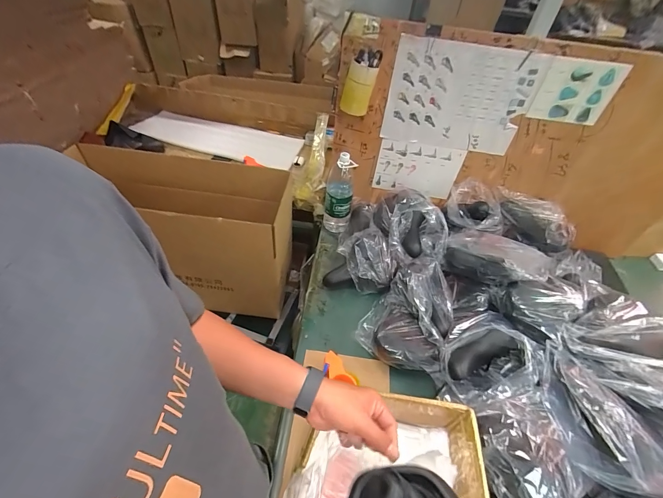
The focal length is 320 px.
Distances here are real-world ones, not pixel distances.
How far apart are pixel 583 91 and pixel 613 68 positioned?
0.236 feet

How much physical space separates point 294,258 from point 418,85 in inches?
58.88

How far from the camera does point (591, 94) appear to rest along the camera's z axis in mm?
876

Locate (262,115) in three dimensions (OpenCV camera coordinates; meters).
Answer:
(-0.350, -0.676, 1.616)

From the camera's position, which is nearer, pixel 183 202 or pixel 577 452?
pixel 577 452

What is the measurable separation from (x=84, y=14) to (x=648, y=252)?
7.895 feet

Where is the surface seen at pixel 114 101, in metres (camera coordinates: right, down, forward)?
(-1.026, -0.699, 1.506)

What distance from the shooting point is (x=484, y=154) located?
106.6 centimetres

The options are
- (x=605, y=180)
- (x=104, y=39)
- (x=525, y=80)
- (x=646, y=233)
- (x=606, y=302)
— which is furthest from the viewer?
(x=104, y=39)

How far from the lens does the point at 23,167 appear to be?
0.691 feet

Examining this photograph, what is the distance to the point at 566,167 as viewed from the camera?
40.85 inches

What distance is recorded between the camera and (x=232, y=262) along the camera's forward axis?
44.75 inches

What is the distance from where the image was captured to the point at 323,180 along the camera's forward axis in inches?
53.17

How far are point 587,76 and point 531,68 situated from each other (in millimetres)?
151

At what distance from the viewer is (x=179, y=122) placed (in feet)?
5.24

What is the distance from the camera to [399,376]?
909 mm

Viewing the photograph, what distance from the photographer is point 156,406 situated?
0.21m

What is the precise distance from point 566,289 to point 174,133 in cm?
164.2

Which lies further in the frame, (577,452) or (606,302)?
(606,302)

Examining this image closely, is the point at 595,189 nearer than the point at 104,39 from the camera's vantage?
Yes

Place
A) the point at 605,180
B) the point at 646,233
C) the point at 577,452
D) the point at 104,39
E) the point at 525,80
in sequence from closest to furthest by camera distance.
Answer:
the point at 577,452
the point at 525,80
the point at 605,180
the point at 646,233
the point at 104,39

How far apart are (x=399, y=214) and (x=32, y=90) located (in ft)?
4.70

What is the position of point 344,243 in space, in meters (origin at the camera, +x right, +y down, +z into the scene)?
(0.047, -0.022, 1.188)
